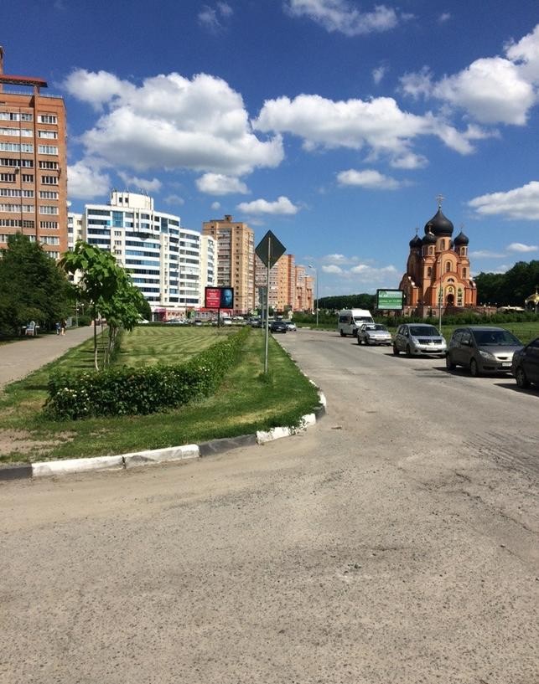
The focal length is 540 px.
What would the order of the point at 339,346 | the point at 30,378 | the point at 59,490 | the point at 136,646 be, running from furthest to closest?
1. the point at 339,346
2. the point at 30,378
3. the point at 59,490
4. the point at 136,646

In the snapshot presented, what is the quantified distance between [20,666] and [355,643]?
172 cm

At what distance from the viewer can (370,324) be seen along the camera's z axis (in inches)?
1528

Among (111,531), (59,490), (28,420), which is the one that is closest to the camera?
(111,531)

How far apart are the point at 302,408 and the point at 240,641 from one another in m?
6.80

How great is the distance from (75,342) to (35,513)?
3335cm

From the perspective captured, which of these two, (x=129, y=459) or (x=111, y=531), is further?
(x=129, y=459)

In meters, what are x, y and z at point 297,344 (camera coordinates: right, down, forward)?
(1.88, 0.17, 37.03)

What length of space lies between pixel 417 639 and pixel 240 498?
2.56 meters

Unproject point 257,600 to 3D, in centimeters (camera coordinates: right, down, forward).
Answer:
(-7, 158, 332)

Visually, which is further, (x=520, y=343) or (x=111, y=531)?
(x=520, y=343)

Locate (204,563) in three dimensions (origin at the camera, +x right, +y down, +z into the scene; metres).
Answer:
(-0.45, 1.56, 3.83)

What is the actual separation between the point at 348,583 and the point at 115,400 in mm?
6299

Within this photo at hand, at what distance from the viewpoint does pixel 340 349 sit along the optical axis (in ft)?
103

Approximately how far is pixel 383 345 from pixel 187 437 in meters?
31.2

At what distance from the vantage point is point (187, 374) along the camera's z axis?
392 inches

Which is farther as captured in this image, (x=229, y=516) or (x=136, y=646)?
(x=229, y=516)

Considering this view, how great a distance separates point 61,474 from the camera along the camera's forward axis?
619 centimetres

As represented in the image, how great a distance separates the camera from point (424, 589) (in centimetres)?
345

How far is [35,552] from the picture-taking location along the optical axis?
403 cm

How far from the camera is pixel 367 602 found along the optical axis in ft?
10.8

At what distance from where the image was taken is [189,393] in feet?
33.0

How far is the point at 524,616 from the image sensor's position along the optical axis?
123 inches
